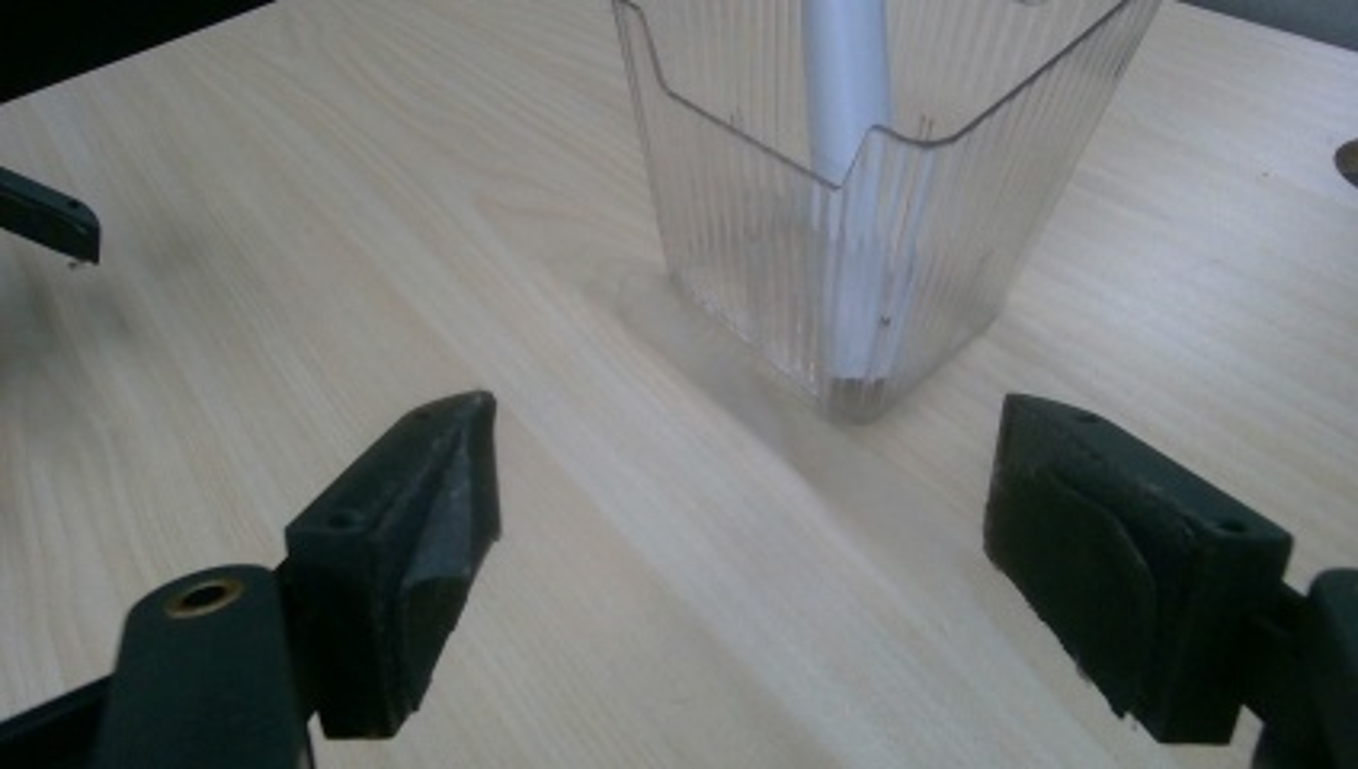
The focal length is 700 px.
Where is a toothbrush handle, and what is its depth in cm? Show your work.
Position in the image: (843, 97)
Opposite edges: (809, 92), (889, 87)
Apparent size = √((889 − 809)² + (92 − 87)²) = 80 px
Actual size ≈ 2.2 cm
Distance from the camera = focal length × actual size ÷ apparent size = 700 × 2.2 ÷ 80 = 19.3 cm
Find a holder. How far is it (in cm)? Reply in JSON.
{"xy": [895, 241], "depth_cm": 15.6}
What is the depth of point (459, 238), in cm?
29.0
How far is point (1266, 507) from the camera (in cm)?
19.5
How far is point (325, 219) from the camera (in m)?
0.30
